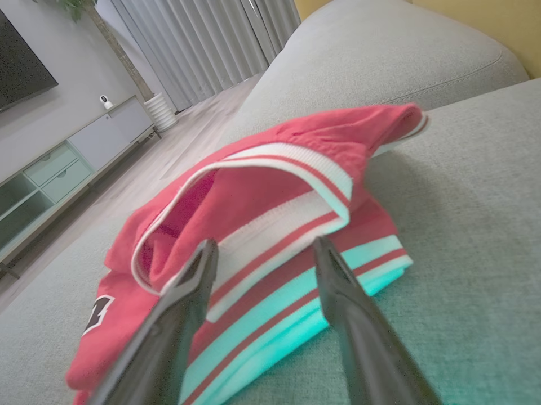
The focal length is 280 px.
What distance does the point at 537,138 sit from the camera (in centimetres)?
16.9

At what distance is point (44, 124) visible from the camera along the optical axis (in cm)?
227.4

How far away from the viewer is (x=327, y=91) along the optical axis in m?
0.51

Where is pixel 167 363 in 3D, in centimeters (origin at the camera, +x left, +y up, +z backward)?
(2.5, -4.0, -6.4)

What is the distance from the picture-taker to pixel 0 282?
5.602 feet

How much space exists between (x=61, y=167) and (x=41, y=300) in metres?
2.21

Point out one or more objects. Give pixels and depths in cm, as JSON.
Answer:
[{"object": "TV stand", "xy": [30, 191], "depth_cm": 188.6}]

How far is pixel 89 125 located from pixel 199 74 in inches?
70.10

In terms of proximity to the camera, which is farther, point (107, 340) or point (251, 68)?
point (251, 68)

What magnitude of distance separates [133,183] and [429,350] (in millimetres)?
2300

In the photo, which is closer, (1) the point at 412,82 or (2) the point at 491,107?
(2) the point at 491,107

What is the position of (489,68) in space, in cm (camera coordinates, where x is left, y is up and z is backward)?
(-30.5, 18.7, -40.0)

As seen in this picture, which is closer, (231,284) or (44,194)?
(231,284)

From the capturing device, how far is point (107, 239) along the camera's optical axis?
37.6cm

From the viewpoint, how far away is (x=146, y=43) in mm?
3520

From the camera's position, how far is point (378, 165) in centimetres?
21.9

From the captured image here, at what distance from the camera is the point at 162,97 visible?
131.29 inches

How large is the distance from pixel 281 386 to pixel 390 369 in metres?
0.08
